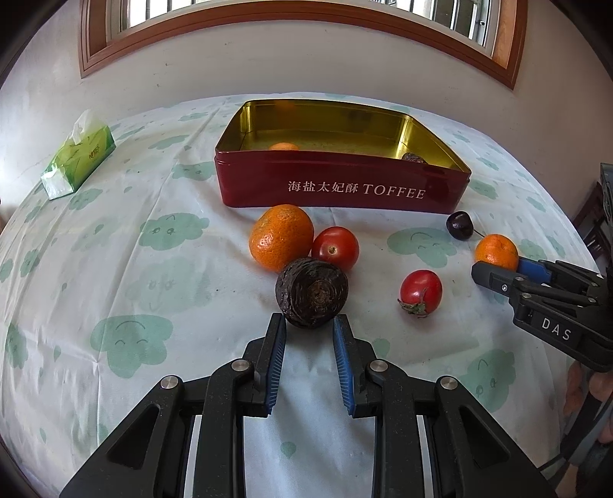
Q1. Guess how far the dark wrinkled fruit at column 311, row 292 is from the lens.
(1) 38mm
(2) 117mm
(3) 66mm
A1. (2) 117mm

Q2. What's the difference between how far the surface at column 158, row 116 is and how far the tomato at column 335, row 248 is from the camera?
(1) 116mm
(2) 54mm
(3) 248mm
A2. (3) 248mm

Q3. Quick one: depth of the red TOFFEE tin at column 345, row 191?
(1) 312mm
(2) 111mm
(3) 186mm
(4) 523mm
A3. (3) 186mm

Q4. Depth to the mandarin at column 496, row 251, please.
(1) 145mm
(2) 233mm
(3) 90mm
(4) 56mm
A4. (1) 145mm

